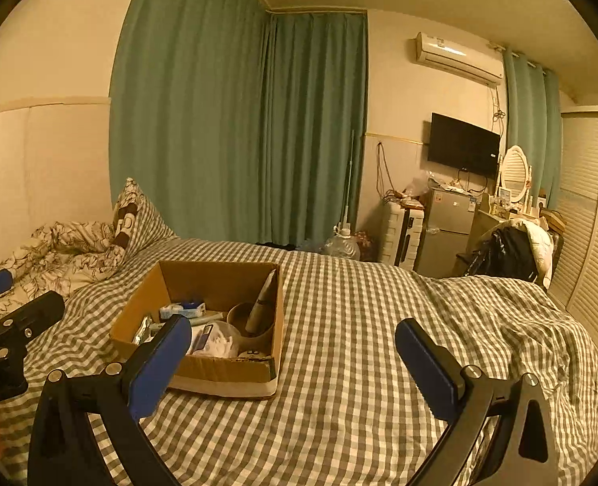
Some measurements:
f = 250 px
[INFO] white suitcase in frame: 1
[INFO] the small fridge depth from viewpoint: 1.6 meters
